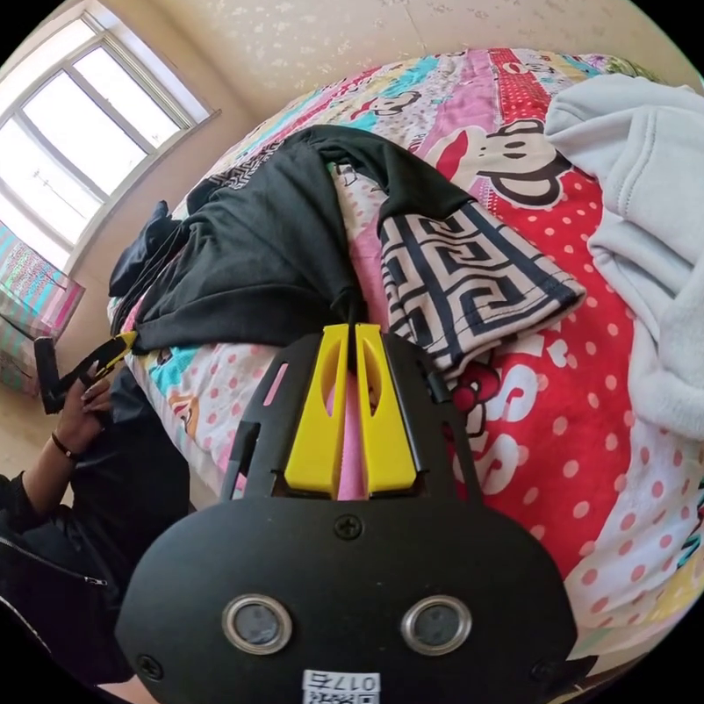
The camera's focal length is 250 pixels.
### how far away is point (x=375, y=461) from the camera in this shot
A: 0.11 m B: 0.04 m C: 0.07 m D: 0.20 m
C

### Point (x=548, y=245) — depth?
A: 0.13 m B: 0.05 m C: 0.08 m
A

### From where this photo was taken, how far away is point (x=496, y=441)?
A: 0.05 m B: 0.09 m
B

### Tell me the distance from the viewpoint to point (x=463, y=199).
A: 0.56 m B: 0.30 m C: 0.16 m
C

